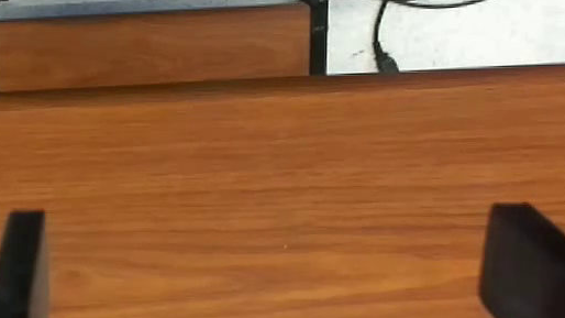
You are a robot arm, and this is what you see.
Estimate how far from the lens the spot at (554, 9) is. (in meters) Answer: 1.248 meters.
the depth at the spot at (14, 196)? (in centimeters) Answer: 48.9 centimeters.
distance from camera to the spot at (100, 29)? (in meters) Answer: 1.030 meters.
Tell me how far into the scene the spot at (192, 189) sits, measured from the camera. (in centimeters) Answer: 50.9 centimeters.
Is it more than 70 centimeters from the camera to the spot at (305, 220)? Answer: No.
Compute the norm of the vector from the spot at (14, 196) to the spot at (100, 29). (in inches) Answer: 22.8 inches.
